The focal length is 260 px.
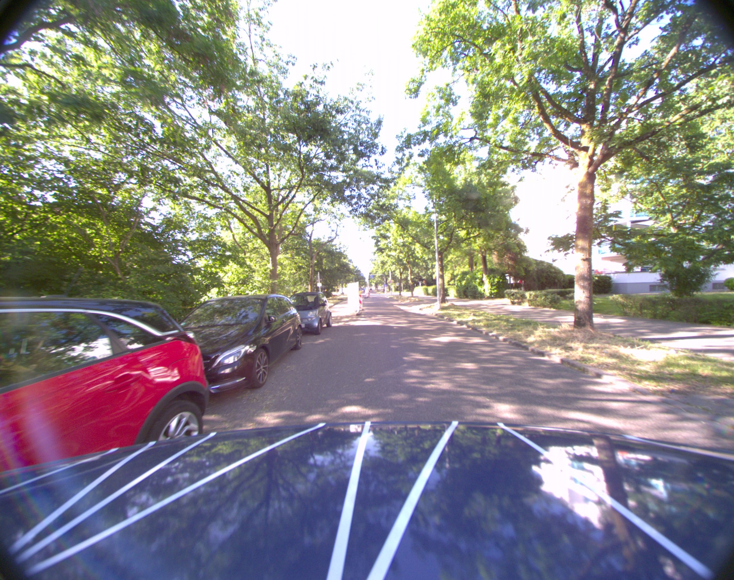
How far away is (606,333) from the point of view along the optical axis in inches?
317

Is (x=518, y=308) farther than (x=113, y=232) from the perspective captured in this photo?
Yes

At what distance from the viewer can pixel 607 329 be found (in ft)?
28.5

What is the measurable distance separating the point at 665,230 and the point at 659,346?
38.7ft

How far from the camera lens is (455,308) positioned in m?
17.7

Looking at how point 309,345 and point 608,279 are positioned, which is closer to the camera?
point 309,345

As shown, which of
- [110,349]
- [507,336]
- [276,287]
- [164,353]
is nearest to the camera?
[110,349]

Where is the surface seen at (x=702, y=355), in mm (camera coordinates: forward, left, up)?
(5466, -7087, -1329)

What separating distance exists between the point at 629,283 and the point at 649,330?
18884 millimetres

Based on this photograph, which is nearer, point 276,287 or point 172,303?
point 172,303

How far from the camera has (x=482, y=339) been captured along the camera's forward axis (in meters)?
8.52

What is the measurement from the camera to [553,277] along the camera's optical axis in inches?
877

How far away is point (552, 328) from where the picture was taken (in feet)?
31.0

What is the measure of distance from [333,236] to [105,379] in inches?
1065

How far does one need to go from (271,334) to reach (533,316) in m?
12.7

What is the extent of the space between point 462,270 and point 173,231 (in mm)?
31022

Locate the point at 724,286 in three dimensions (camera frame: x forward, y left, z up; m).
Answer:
(20.64, -28.49, 0.52)

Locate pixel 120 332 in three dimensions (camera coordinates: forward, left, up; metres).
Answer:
(1.97, 1.90, -0.30)

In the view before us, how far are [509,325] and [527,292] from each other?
1072 centimetres

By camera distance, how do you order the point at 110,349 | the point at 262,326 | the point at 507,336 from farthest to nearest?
1. the point at 507,336
2. the point at 262,326
3. the point at 110,349

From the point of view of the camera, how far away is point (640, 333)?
7812 millimetres

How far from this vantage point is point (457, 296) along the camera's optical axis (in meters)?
29.9

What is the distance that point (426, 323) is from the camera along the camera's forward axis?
12.4 m
